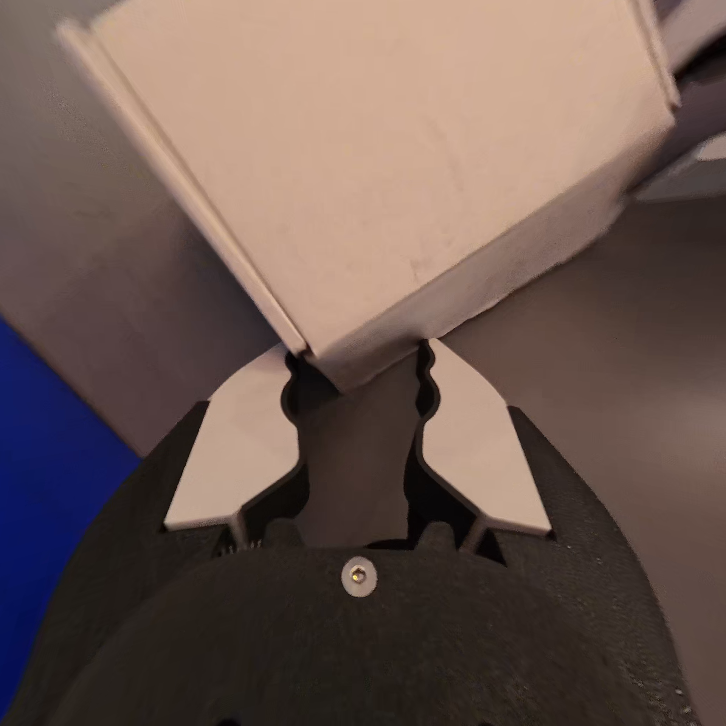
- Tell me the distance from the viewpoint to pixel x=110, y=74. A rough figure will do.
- 8 cm.
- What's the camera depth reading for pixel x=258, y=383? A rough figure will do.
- 10 cm.
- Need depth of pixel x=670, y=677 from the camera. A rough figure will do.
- 4 cm.
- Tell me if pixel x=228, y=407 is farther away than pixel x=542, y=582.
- Yes.
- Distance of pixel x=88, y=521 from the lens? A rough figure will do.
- 10 cm.
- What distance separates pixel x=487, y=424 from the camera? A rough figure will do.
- 8 cm.
